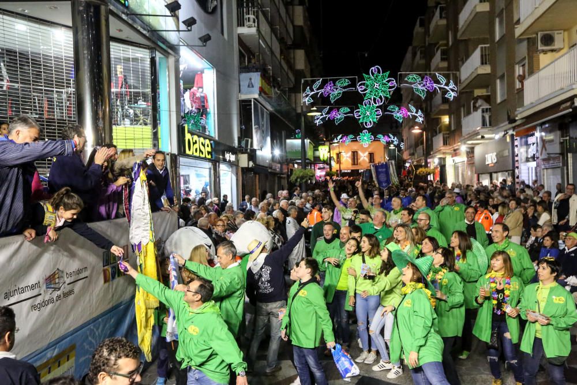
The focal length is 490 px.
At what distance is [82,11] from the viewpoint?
9953 mm

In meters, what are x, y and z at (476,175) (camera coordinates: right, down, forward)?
(12.55, -1.12, 32.97)

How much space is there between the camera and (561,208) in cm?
1406

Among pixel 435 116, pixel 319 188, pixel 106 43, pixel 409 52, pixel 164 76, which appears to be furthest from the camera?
pixel 409 52

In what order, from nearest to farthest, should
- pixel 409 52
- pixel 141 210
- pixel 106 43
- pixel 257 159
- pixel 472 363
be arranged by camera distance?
pixel 141 210, pixel 472 363, pixel 106 43, pixel 257 159, pixel 409 52

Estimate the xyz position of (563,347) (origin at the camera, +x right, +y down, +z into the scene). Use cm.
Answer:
(297, 168, 533)

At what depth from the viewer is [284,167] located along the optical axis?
131 ft

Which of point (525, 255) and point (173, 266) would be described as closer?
point (173, 266)

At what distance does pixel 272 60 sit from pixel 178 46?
1555 centimetres

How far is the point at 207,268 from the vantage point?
5.80 metres

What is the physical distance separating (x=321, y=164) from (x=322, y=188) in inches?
1016

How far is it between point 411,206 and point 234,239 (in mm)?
6241

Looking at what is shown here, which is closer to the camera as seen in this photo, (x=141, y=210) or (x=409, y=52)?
(x=141, y=210)

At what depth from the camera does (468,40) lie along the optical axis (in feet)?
107

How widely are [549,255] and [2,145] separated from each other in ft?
27.1

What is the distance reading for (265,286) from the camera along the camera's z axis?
6.55 m

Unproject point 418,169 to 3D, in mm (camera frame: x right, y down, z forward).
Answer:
(11345, -2012, 43031)

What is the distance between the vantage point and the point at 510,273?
615 cm

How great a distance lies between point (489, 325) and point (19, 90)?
10.0 m

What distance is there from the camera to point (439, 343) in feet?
16.3

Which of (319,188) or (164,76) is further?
(319,188)

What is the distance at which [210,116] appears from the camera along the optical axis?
789 inches

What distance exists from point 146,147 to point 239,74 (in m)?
11.3
